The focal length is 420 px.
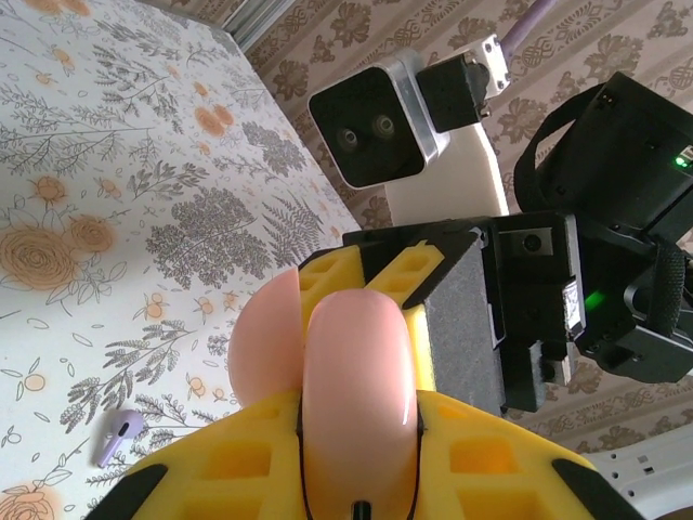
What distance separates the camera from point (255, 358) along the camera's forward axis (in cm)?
9.5

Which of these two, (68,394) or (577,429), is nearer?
(68,394)

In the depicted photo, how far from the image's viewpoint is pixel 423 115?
5.80 inches

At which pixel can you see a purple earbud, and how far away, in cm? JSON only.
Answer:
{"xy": [119, 434], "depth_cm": 22.9}

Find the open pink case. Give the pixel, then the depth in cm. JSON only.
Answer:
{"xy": [357, 390], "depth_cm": 6.8}

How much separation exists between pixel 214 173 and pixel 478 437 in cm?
42.6

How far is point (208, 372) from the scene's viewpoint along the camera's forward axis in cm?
31.2

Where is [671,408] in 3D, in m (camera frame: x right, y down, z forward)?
(0.533, 0.246, 0.692)

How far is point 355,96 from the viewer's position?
0.148 m

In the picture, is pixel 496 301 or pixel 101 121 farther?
pixel 101 121

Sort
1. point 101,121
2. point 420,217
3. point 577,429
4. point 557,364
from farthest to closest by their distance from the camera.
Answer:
1. point 577,429
2. point 101,121
3. point 420,217
4. point 557,364

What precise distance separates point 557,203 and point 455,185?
0.199 feet

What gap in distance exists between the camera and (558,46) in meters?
0.599

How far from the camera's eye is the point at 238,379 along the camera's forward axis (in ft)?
0.320

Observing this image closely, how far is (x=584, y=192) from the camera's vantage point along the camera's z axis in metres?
0.186

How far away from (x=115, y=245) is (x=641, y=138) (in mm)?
320

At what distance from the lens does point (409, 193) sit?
17.7cm

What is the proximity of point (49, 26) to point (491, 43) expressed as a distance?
392 mm

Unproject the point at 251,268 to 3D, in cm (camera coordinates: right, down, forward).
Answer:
(-9.7, 0.7, 41.7)
